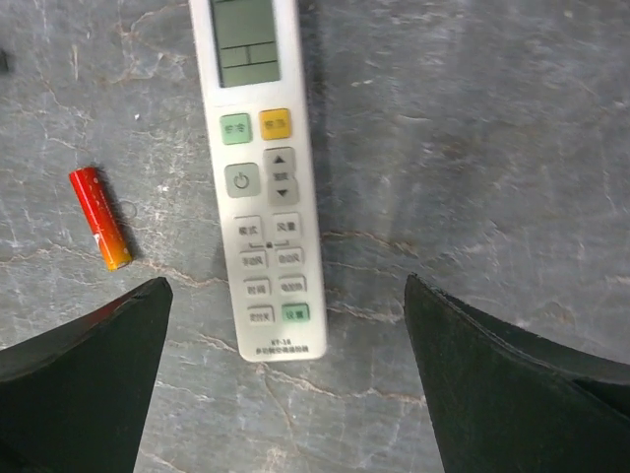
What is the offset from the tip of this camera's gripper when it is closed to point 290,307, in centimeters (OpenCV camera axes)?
(0.1, 0.9, 1.1)

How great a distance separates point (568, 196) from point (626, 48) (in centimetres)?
5.4

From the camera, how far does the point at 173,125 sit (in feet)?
0.547

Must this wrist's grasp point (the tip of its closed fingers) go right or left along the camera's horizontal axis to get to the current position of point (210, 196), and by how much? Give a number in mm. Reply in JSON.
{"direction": "left", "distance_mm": 33}

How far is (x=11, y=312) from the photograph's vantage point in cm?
18.6

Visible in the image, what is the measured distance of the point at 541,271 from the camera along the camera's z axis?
175 mm

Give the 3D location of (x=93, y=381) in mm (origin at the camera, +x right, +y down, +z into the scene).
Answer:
(-48, 32, 89)

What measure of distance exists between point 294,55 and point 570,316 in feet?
0.491

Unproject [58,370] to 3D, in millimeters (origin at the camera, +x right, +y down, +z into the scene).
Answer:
(-47, 25, 75)

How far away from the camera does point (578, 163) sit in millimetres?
166

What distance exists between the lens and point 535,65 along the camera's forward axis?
0.521 feet

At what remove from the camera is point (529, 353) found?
8.3 cm

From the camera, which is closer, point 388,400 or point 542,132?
point 542,132

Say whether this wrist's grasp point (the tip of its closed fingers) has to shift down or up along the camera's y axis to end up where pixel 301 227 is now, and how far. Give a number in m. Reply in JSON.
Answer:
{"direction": "up", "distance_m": 0.021}

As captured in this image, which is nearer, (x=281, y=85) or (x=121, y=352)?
(x=121, y=352)

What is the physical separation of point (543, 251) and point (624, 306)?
0.133 feet

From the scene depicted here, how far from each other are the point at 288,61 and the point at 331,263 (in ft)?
0.261

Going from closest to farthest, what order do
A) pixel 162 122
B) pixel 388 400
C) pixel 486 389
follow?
1. pixel 486 389
2. pixel 162 122
3. pixel 388 400

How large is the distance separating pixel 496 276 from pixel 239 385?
12.0cm

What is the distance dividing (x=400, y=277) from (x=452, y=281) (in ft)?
0.069

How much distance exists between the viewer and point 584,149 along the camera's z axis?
16.5cm

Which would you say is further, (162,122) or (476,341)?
(162,122)

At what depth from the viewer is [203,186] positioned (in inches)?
6.75

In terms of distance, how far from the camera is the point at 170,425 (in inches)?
7.72

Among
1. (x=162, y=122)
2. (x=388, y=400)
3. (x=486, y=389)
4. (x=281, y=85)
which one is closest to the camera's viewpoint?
(x=486, y=389)

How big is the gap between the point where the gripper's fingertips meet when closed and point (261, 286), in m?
0.013

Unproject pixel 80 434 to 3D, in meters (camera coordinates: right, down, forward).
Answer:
(-0.048, 0.040, 0.084)
